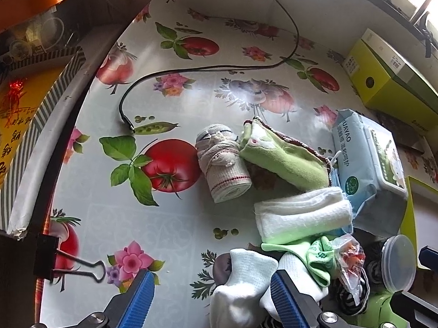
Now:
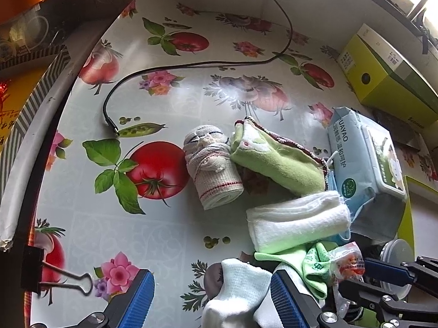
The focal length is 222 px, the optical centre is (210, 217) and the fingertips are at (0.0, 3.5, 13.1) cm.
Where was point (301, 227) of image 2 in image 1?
[305, 220]
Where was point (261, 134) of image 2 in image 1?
[268, 133]
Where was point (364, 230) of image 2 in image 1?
[367, 226]
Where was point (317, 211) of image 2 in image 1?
[321, 206]
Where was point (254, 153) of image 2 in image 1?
[262, 150]
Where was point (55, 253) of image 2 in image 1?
[69, 241]
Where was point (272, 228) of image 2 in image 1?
[278, 220]
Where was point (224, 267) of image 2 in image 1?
[232, 255]
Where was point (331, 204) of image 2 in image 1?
[334, 199]
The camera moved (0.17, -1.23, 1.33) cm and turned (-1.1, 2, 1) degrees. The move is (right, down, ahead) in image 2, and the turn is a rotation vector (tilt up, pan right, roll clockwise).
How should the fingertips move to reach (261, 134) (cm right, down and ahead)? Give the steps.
In image 1: (268, 133)
Lens distortion: small
Corrected for the turn = (268, 133) rotated by (1.1, -2, -1) degrees = (259, 128)
Parallax in y = 128 − 134 = -6 px, too small to triangulate
Depth ≈ 20.4 cm
Right of the camera ≈ 5.1 cm
Down from the camera ≈ -8.2 cm
From the fingertips = (right, down, depth) − fingertips = (5.1, -8.2, 20.4) − (0.0, 3.5, 13.1) = (5.1, -11.7, 7.3) cm
Between the fingers? no
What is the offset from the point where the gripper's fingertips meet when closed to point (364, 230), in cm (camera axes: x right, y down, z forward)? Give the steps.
In image 1: (367, 226)
Lens distortion: too large to triangulate
Depth ≈ 21.5 cm
Right of the camera ≈ 18.2 cm
Down from the camera ≈ 1.6 cm
From the fingertips = (right, down, depth) − fingertips = (18.2, 1.6, 21.5) − (0.0, 3.5, 13.1) = (18.2, -1.9, 8.4) cm
Between the fingers? no
